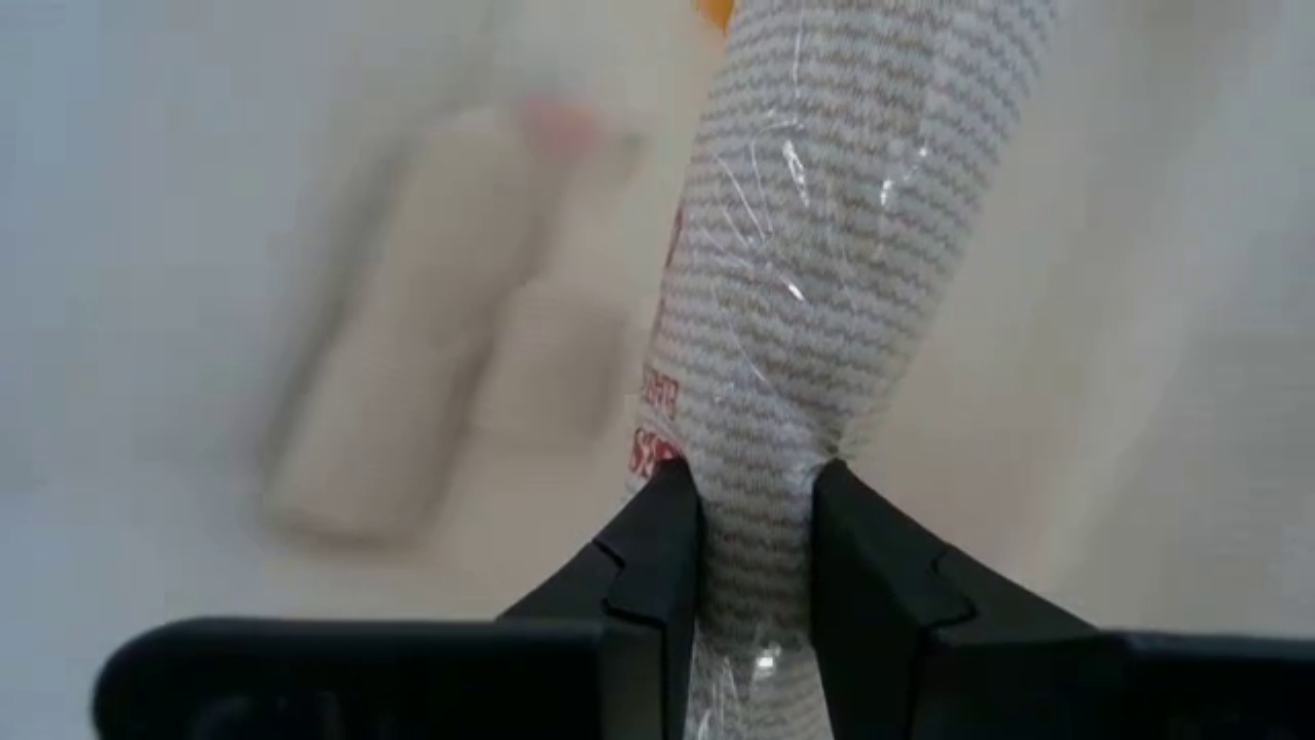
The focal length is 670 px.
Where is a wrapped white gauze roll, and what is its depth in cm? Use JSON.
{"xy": [843, 227], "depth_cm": 9.4}
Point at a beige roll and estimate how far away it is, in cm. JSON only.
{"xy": [401, 401], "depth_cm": 23.7}
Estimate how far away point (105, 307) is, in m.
0.193
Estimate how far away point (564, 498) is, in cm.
25.7
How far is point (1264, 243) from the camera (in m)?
0.250
